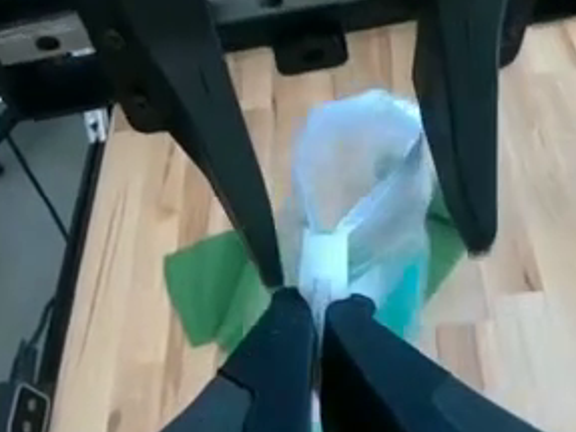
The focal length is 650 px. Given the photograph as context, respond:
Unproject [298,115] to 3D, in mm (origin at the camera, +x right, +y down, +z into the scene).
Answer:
(9, -104, 672)

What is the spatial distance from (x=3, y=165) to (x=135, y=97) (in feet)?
5.985

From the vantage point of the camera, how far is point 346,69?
0.696 metres

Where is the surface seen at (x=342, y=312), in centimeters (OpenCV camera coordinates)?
(0.8, 1.4, 9.5)

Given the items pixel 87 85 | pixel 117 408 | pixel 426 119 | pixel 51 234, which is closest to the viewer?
pixel 426 119

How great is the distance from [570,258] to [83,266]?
42.9 cm

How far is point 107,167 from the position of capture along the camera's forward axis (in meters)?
0.680

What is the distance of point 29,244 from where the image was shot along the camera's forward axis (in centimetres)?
162.5

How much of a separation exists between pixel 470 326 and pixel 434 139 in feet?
1.252

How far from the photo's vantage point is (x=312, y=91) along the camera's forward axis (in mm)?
689

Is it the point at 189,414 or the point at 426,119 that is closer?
the point at 189,414

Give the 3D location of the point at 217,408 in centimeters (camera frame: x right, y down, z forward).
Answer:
(-0.7, 2.0, 6.6)

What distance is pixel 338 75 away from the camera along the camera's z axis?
69.4 cm

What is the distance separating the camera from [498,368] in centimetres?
48.3

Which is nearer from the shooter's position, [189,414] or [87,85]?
[189,414]

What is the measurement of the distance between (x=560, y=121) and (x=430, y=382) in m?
0.586

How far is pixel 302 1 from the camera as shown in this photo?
170 millimetres

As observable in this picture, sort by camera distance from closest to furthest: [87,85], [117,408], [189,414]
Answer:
1. [189,414]
2. [87,85]
3. [117,408]

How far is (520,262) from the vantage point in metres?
0.529

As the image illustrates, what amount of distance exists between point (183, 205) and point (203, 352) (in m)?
0.159

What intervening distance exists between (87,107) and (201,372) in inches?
14.48

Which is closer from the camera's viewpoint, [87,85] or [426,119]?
[426,119]

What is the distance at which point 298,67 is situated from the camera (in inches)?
7.45
